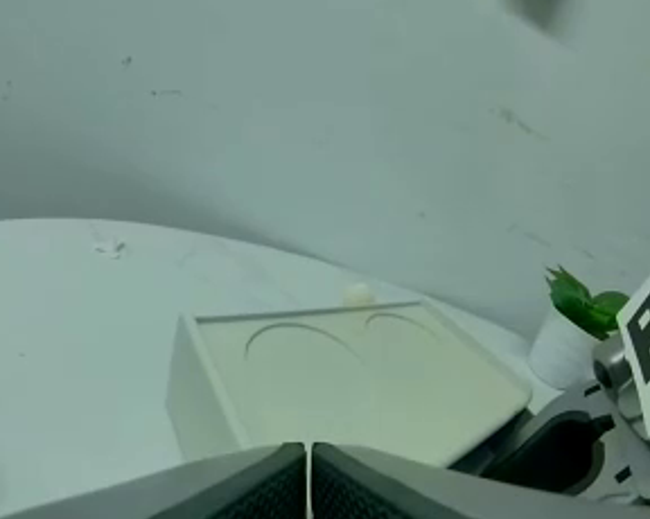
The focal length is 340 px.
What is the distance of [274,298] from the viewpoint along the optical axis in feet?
1.28

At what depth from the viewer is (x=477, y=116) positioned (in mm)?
462

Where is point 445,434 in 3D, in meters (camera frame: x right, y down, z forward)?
(0.074, 0.105, 0.187)

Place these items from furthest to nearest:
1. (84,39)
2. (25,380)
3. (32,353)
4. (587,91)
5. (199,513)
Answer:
(587,91)
(84,39)
(32,353)
(25,380)
(199,513)

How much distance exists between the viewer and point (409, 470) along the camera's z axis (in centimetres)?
8.6

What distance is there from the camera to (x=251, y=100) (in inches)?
17.66

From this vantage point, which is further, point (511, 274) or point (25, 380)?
point (511, 274)

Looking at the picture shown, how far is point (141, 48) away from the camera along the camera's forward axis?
0.41 m

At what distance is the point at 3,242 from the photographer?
0.28 metres

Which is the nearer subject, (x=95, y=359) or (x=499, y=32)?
(x=95, y=359)

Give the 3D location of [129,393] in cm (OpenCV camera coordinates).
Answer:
(-13.8, 9.5, 21.0)

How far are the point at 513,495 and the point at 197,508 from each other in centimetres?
7.3

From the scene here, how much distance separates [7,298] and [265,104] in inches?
15.28

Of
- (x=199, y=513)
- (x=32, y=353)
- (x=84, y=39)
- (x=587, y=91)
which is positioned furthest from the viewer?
(x=587, y=91)

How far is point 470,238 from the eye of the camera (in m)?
0.54

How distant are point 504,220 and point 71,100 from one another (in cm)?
71.8

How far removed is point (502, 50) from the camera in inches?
16.67

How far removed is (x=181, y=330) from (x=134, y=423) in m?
0.08

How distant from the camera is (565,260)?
21.83 inches

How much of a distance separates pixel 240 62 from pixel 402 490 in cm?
50.2

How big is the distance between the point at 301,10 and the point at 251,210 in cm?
29.5

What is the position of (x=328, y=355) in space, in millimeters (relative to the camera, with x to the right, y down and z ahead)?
(3, 63, 217)

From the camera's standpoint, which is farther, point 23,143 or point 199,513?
point 23,143
